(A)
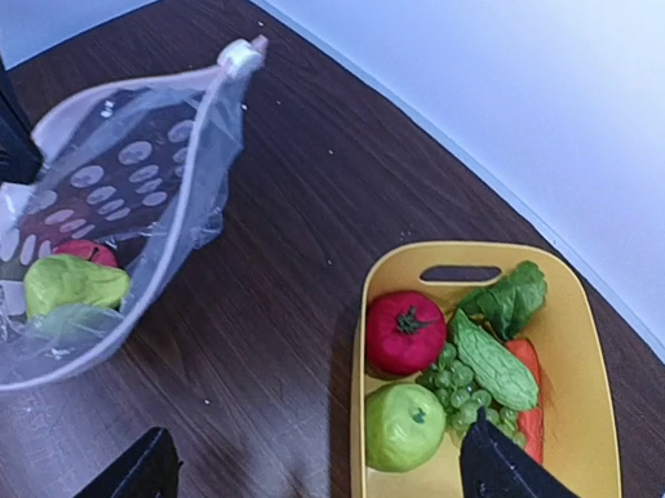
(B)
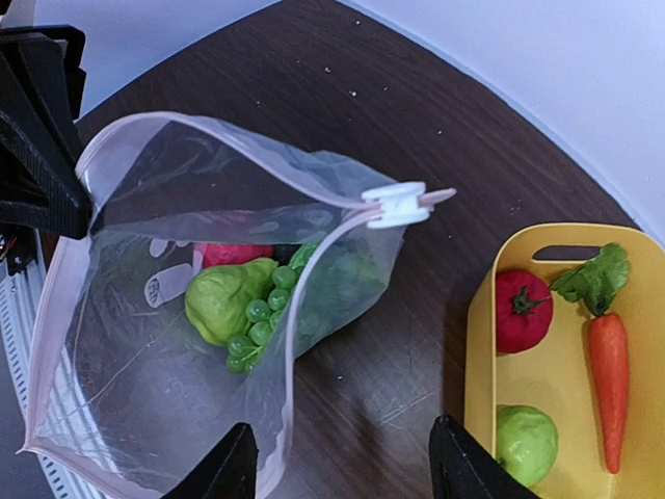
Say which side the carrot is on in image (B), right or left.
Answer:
right
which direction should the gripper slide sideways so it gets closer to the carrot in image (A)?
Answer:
right
